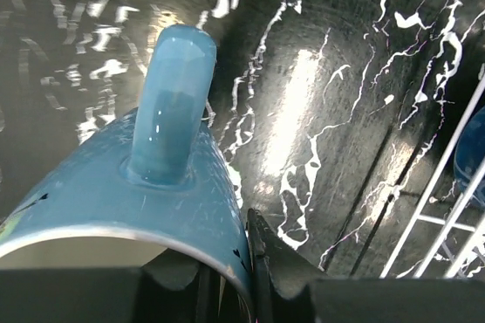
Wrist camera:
**Question:** Test: the handle width greater than 3.8 centimetres? True or false?
**Answer:** False

**Question:** how long the handle is?
**Answer:** Approximately 4.1 centimetres

